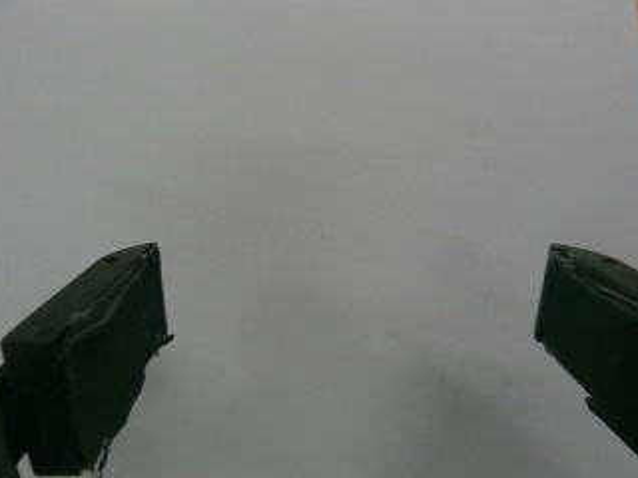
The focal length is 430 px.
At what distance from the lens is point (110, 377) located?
7.0 cm

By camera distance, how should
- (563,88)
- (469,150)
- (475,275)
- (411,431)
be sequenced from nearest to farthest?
1. (411,431)
2. (475,275)
3. (469,150)
4. (563,88)

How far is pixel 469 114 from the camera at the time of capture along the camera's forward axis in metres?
0.179

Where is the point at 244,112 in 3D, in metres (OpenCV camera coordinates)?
(-0.030, -0.051, 0.174)

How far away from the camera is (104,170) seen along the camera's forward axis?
0.156 m

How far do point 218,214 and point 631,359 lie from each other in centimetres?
12.0

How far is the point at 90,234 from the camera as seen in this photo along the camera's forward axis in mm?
143

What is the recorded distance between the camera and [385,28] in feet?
0.673

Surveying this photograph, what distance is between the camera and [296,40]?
0.649 ft

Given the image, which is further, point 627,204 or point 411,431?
point 627,204

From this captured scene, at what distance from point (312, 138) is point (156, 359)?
9.7cm

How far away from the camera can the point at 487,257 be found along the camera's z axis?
146 millimetres

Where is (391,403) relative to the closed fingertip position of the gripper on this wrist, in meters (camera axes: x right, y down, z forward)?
(0.013, 0.040, 0.009)

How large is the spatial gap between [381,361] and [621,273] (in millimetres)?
68

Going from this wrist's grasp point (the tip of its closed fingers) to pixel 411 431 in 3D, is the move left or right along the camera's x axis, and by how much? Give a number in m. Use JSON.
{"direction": "right", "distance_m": 0.018}

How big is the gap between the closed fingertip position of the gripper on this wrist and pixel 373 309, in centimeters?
2.9

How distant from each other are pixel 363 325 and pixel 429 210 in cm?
5.0

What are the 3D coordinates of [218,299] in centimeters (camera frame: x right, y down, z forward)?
(-3.1, 1.9, 13.4)

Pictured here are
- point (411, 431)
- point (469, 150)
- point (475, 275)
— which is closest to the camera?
point (411, 431)

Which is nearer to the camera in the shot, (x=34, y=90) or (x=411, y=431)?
(x=411, y=431)

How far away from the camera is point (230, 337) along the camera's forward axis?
0.128 meters

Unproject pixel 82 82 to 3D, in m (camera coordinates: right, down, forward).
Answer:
(-0.099, -0.066, 0.179)

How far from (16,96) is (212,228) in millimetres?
106

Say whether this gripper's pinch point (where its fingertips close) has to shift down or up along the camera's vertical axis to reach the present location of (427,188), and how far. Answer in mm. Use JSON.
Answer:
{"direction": "up", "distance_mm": 25}

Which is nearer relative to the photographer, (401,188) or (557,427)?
(557,427)

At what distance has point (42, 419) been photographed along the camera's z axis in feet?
0.197

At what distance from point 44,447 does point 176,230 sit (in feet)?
0.296
